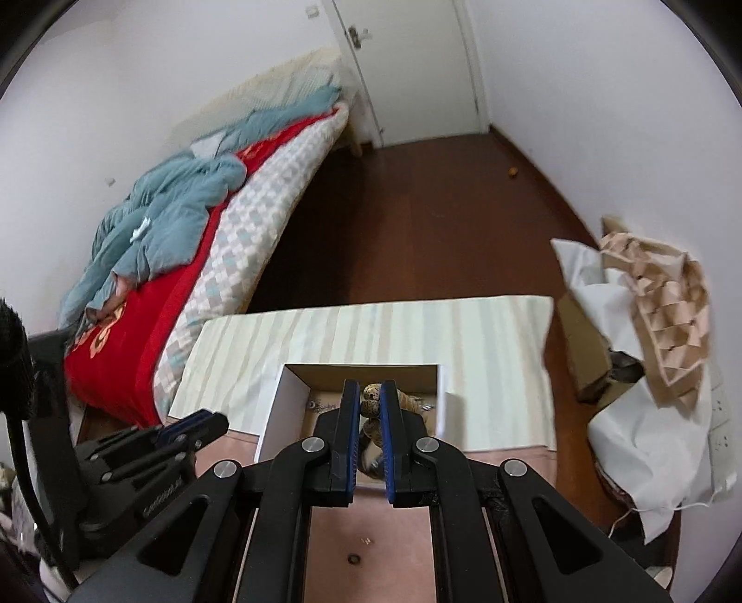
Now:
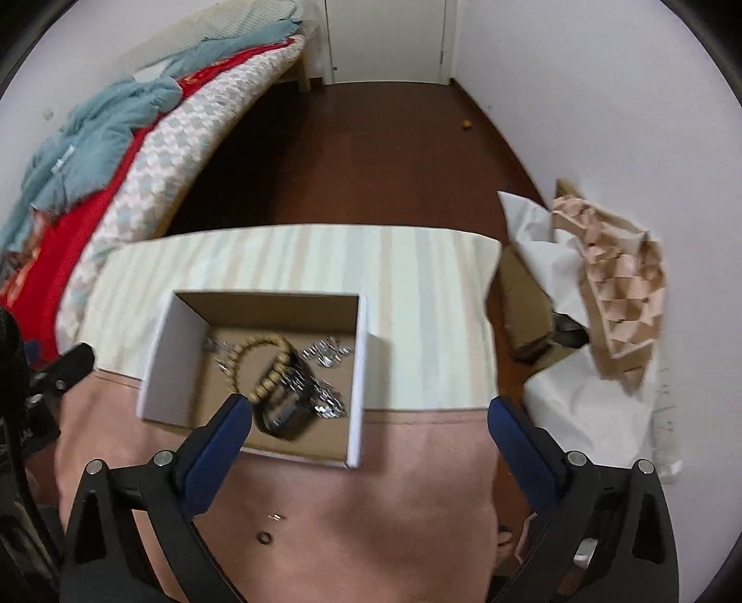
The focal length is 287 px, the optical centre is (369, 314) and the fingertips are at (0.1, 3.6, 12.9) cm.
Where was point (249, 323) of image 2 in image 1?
[347, 388]
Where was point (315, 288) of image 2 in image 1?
[401, 358]
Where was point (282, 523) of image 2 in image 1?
[370, 546]
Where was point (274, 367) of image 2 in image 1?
[371, 422]
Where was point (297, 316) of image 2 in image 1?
[387, 382]
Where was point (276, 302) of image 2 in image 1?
[369, 371]
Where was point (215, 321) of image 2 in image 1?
[317, 387]
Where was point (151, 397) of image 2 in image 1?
[265, 449]
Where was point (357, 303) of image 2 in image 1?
[437, 370]
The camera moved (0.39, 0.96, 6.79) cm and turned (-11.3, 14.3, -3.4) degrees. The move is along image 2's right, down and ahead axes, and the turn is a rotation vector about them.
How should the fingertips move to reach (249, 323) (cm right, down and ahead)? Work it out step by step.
In image 1: (347, 388)
Lens distortion: too large to triangulate
Depth ≈ 26.1 cm
Right of the camera ≈ -11.6 cm
Down from the camera ≈ 0.8 cm
Offset = (right, down, depth) - fingertips = (-11.6, 0.8, 26.1) - (0.1, 3.6, 12.9) = (-11.7, -2.8, 13.2) cm
Would closing now pinch that exact spot? no
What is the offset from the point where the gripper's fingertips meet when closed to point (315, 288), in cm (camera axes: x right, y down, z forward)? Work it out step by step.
In image 1: (401, 358)
Lens distortion: too large to triangulate
Depth ≈ 29.2 cm
Right of the camera = (x - centre x) * depth / focal length = (315 - 369) * 29.2 / 287 = -5.5 cm
Down from the camera = (y - centre y) * depth / focal length = (288 - 314) * 29.2 / 287 = -2.6 cm
Offset = (right, down, depth) - fingertips = (-5.5, -2.6, 29.2) - (0.1, 3.6, 12.9) = (-5.6, -6.2, 16.3) cm
Would closing now pinch that exact spot? no
